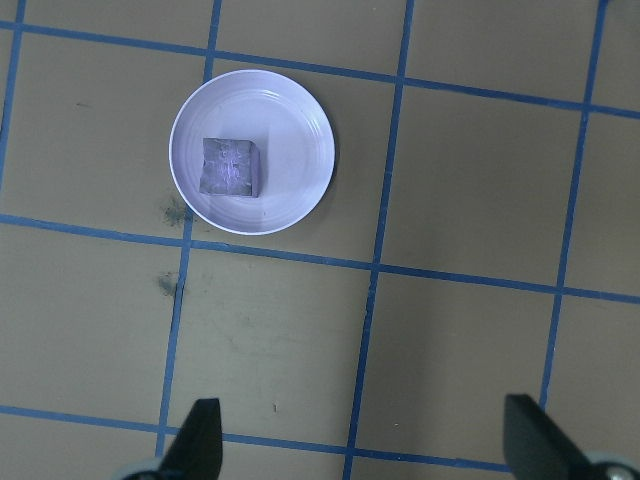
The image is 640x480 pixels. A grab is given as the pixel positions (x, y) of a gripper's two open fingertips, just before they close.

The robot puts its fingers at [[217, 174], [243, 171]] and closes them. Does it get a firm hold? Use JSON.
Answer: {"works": false, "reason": "too_narrow"}

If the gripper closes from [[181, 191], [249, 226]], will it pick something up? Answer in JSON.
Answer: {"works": false, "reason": "slips"}

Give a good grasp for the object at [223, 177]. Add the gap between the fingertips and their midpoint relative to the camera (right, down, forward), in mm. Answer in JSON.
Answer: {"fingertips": [[199, 168], [265, 173]], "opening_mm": 77, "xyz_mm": [-111, -79, 550]}

